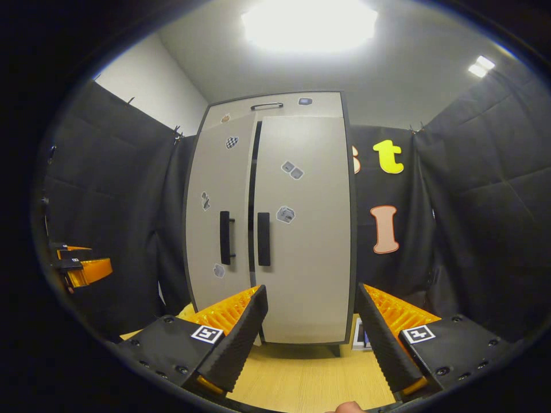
What is the true 3D distance from the booklet located at [362, 338] to the cabinet located at [289, 229] in cm? No need to be exact. ~59 cm
What's the camera's distance to point [279, 122] in cm? No need to be exact. ~46 cm
what is the distance from camera to point [392, 119] minus the distance to the booklet located at [362, 338]
[cm] No need to be exact. ~60 cm
Find the depth of the cabinet located at [289, 229]. [cm] No need to be exact. ~43 cm
distance camera point [464, 271]
[cm] No need to be exact. ~46 cm
